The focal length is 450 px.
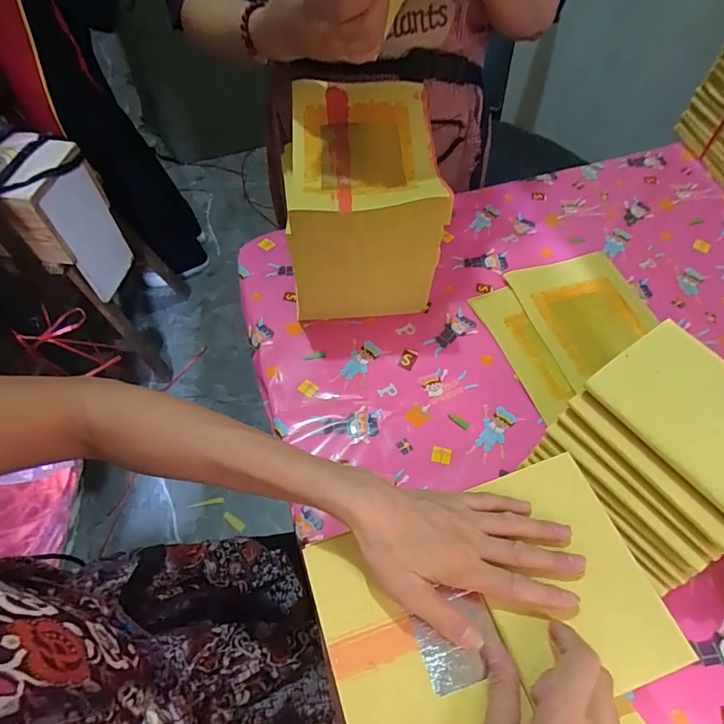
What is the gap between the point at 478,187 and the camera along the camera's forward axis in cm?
76.2

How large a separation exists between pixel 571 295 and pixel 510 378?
0.528 ft

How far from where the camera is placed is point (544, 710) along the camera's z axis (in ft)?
0.79

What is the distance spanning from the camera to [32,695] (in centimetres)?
19.6

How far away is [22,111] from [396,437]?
147.0 cm

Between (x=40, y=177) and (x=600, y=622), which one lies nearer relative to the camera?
(x=600, y=622)

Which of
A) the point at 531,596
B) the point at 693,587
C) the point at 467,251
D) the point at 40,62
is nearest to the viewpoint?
the point at 531,596

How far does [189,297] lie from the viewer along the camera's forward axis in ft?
5.17

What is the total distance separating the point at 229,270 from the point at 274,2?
1.28m

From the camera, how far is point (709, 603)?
0.41 metres

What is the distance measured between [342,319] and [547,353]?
0.26 metres

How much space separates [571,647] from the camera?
268 millimetres

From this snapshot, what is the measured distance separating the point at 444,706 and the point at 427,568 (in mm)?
91

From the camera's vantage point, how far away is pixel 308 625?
550mm

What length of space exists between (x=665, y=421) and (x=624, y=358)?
63 millimetres

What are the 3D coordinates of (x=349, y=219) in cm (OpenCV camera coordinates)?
(-1.1, -13.4, 44.7)

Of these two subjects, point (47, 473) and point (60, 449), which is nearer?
point (60, 449)

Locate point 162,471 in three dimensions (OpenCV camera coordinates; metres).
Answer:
(-0.150, 0.083, 0.338)

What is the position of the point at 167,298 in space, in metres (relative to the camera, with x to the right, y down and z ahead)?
(-0.667, -0.212, 1.595)

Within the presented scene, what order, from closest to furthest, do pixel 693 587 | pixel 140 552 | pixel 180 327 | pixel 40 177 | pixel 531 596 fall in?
1. pixel 531 596
2. pixel 693 587
3. pixel 140 552
4. pixel 40 177
5. pixel 180 327

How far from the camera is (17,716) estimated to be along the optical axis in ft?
0.62

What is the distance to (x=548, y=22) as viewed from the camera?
62.8cm
